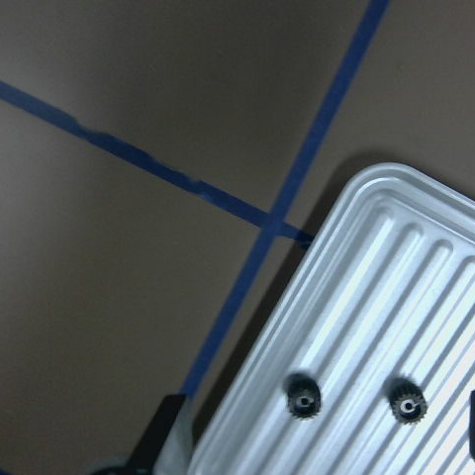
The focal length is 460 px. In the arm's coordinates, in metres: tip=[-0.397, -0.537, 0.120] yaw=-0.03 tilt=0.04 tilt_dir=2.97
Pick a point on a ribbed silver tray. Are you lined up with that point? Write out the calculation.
Ribbed silver tray: pixel (468, 286)
Going straight down, the gripper lands at: (320, 310)
Gap right in the image ≈ 0.089 m
Gap up in the image ≈ 0.014 m
Image right, in the arm's axes = (cos(yaw), sin(yaw)) = (cos(-0.03), sin(-0.03)) = (1.000, -0.030)
Image up, in the arm's axes = (-sin(yaw), cos(yaw)) = (0.030, 1.000)
Move = gap right × image right + gap up × image up = 0.089 × (1.000, -0.030) + 0.014 × (0.030, 1.000) = (0.089, 0.011) m
Target = tip + move = (-0.397, -0.537) + (0.089, 0.011) = (-0.308, -0.526) m
Distance to move = √(0.089² + 0.011²) = 0.090 m
Lined up (within 0.02 m)? 0.090 ≥ 0.02, so no
